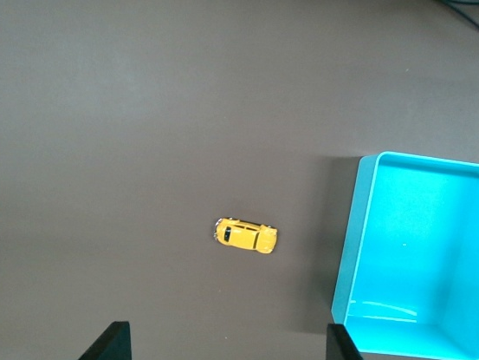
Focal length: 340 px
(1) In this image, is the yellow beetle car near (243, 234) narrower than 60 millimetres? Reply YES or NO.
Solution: YES
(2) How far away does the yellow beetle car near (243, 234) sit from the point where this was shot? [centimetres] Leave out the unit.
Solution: 55.5
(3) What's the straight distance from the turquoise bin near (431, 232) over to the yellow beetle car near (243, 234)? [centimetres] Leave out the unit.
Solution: 34.5
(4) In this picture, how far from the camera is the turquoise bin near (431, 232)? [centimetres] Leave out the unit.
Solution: 60.8
